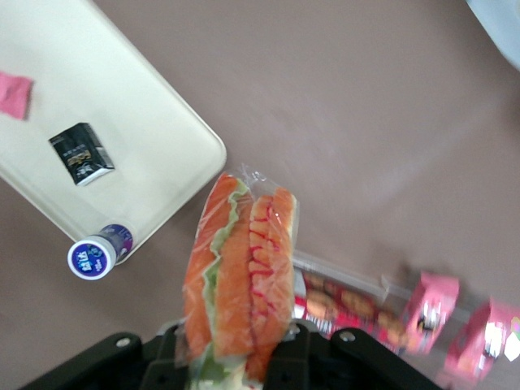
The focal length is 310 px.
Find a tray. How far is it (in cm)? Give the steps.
Position in the image: (93, 79)
Endpoints: (7, 182), (141, 55)
Size in the image = √((141 - 7)² + (182 - 55)²) = 185 px
Real size ≈ 27.2 cm
Depth = focal length × real size / size in the image = 310 × 27.2 / 185 = 45.6 cm
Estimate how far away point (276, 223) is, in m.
0.140
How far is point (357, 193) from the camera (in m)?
0.476
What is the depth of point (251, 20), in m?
0.427
